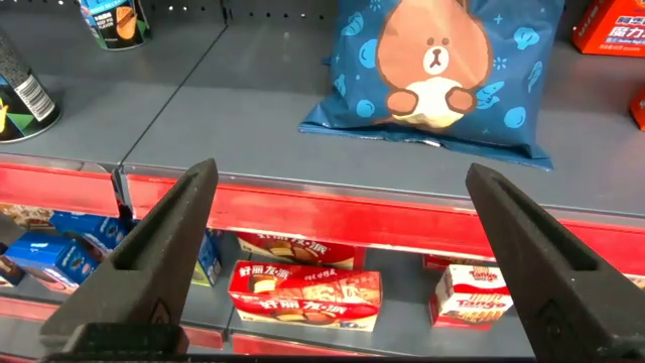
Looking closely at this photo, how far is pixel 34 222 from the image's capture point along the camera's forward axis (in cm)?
66.7

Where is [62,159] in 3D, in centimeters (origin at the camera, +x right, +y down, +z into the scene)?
(-22.6, -1.7, 28.5)

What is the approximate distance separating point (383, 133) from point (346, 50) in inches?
3.17

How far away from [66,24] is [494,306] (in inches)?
30.56

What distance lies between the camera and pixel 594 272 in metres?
0.07

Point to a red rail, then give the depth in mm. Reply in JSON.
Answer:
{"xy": [333, 206], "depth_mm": 266}

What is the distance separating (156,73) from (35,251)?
41.8 cm

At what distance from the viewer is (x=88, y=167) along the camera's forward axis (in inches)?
11.03

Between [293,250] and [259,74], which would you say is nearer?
[259,74]

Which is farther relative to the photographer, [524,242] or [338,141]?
[338,141]

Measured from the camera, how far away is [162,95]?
0.35 meters

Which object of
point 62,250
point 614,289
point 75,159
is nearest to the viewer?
point 614,289

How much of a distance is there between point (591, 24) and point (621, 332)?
49.2 centimetres

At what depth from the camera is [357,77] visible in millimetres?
272

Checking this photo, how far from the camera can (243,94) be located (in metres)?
0.35

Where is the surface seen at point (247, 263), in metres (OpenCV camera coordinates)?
(-0.129, 0.145, 0.568)

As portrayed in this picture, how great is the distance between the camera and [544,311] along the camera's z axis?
3.17 inches

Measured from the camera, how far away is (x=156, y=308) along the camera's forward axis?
0.07 metres
